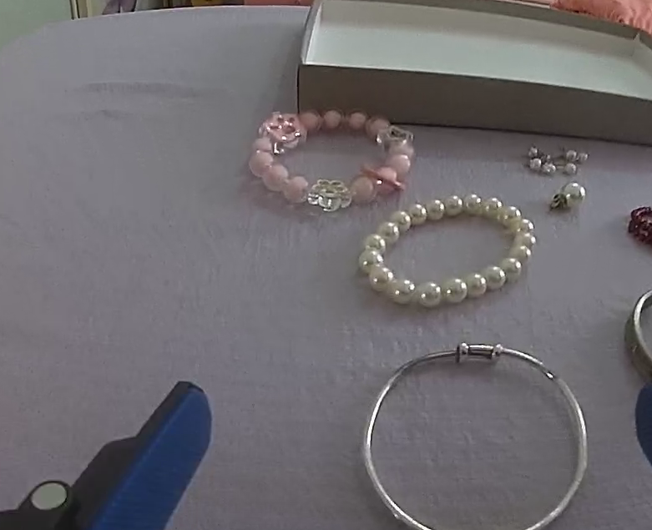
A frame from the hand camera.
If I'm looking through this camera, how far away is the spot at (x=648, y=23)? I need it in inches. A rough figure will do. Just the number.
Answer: 39
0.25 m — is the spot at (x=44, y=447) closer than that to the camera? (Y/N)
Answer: Y.
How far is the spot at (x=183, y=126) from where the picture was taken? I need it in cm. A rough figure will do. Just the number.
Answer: 28
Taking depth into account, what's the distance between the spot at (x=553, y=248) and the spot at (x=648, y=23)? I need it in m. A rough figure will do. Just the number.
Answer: 1.21
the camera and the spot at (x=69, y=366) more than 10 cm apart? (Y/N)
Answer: Y.
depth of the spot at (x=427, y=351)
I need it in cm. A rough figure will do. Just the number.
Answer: 17
